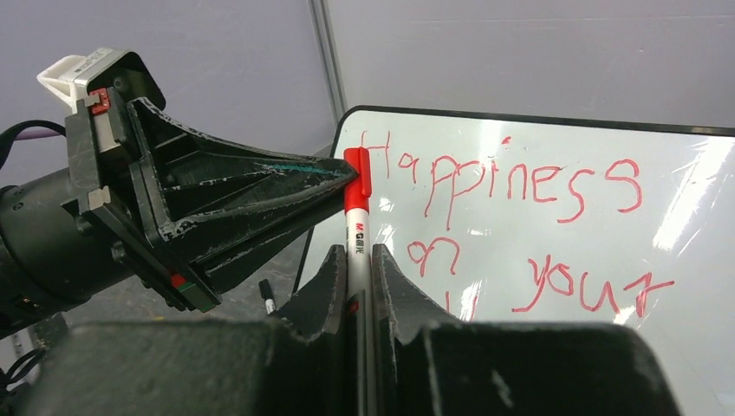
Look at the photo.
From the lens, the surface at (446, 41) is about 66.7 cm away.
The depth of the surface at (239, 233) is 15.2 cm.
The distance from the camera to the surface at (698, 139) is 23.3 cm.
In this image, the depth of the surface at (308, 298) is roughly 9.1 cm.
Comparing the surface at (552, 277) with the surface at (236, 65), the nearer to the camera is the surface at (552, 277).
Between the surface at (649, 119) and the surface at (308, 298), the distance is 61.5 cm.
